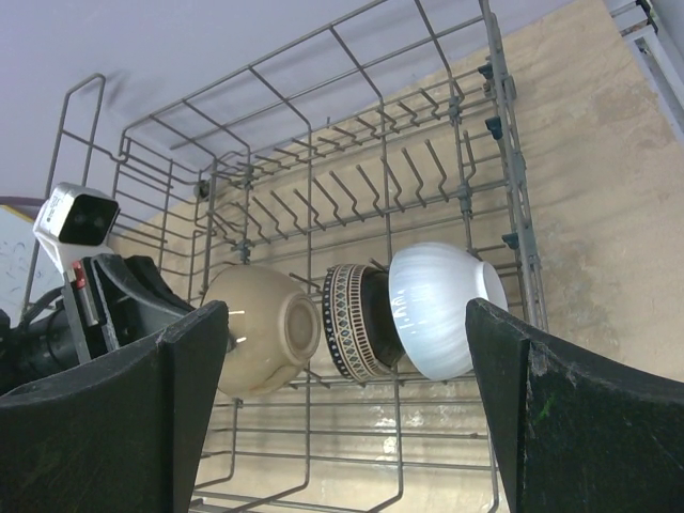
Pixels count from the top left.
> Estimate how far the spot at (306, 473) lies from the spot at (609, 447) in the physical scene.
From the spot at (609, 447) to the spot at (306, 473) it is 0.476 m.
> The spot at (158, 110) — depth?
The picture puts the spot at (158, 110) at a depth of 0.554 m.
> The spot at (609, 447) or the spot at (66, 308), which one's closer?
Out of the spot at (66, 308) and the spot at (609, 447), closest to the camera is the spot at (609, 447).
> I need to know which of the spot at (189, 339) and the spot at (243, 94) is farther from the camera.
Of the spot at (189, 339) and the spot at (243, 94), the more remote from the camera is the spot at (243, 94).
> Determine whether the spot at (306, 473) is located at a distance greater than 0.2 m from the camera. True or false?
true
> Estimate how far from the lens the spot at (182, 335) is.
The spot at (182, 335) appears at a camera distance of 0.109 m.
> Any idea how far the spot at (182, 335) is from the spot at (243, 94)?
The real-world distance between the spot at (182, 335) and the spot at (243, 94) is approximately 0.507 m.
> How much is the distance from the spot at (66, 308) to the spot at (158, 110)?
The spot at (66, 308) and the spot at (158, 110) are 0.351 m apart.
